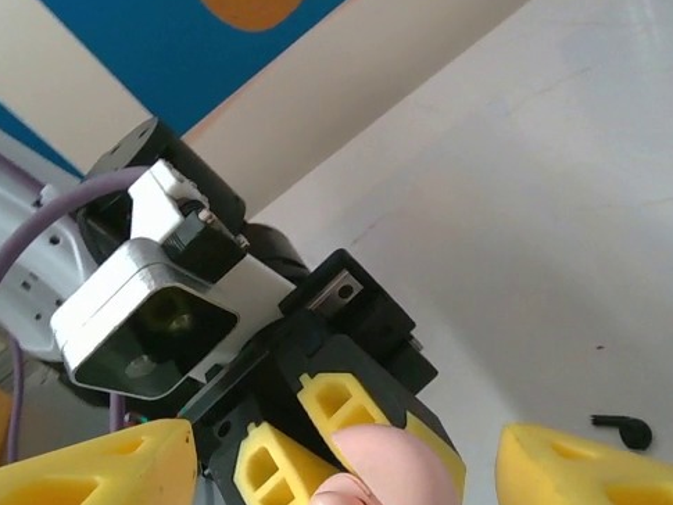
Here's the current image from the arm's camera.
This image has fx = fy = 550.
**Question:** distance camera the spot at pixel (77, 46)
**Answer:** I'd say 64.0 centimeters.

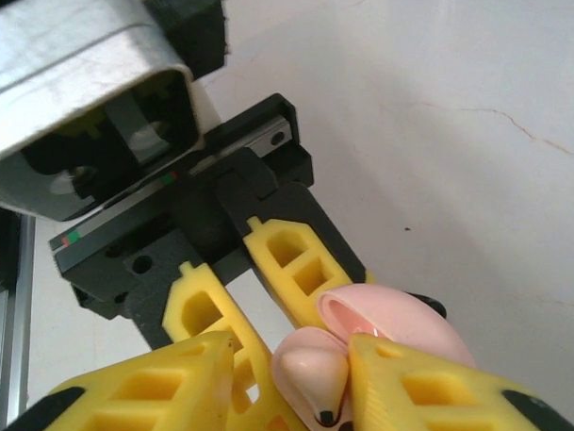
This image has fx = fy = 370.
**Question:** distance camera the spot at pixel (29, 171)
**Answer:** I'd say 7.0 centimeters.

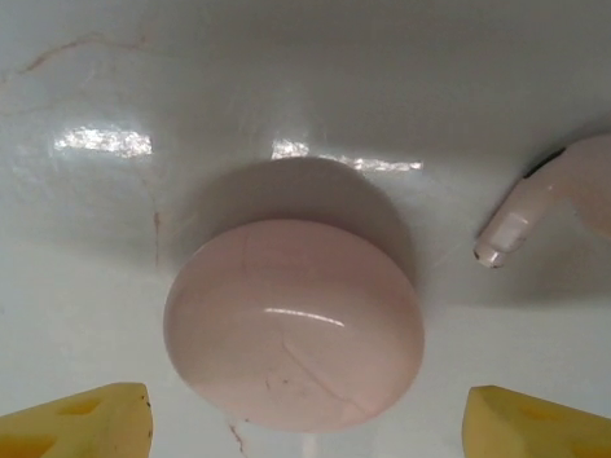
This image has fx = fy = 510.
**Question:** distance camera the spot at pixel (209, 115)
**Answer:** I'd say 8.5 centimeters.

